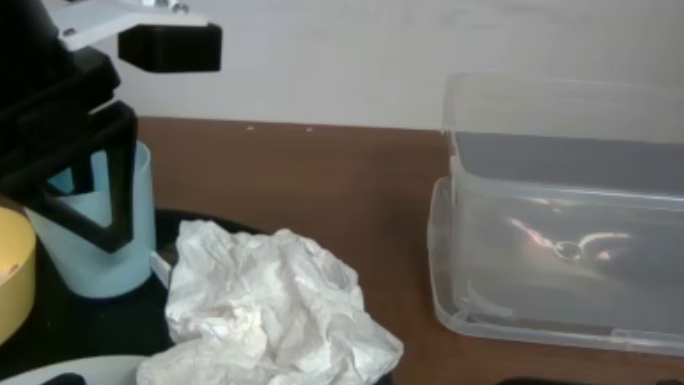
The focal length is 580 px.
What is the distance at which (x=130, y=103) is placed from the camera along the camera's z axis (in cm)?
64.4

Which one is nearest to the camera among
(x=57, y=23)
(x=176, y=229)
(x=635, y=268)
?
(x=57, y=23)

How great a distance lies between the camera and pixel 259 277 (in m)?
0.31

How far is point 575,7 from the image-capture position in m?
0.55

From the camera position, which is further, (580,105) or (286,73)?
(286,73)

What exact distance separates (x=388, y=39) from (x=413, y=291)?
0.966ft

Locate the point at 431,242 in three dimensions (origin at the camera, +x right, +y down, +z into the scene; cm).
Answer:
(6.8, 3.7, 43.2)

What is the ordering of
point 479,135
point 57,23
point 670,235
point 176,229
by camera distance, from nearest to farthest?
point 57,23 < point 670,235 < point 176,229 < point 479,135

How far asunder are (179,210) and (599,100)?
33.3cm

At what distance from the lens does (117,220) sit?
29.9 centimetres

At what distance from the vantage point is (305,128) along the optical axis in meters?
0.63

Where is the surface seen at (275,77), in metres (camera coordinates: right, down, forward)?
(-0.069, -0.122, 0.612)

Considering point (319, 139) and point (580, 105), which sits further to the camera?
point (319, 139)

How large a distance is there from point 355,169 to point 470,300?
225 millimetres

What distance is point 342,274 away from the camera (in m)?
0.31

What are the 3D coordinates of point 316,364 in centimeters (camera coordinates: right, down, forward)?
(-1.1, 7.6, 25.5)

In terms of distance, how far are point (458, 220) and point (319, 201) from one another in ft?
0.62

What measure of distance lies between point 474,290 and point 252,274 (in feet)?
0.43

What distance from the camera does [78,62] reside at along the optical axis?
0.854 ft

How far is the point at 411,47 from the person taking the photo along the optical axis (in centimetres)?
58.2

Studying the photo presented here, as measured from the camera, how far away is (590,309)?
0.34 m

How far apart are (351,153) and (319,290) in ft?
0.98

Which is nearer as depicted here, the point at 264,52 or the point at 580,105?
the point at 580,105
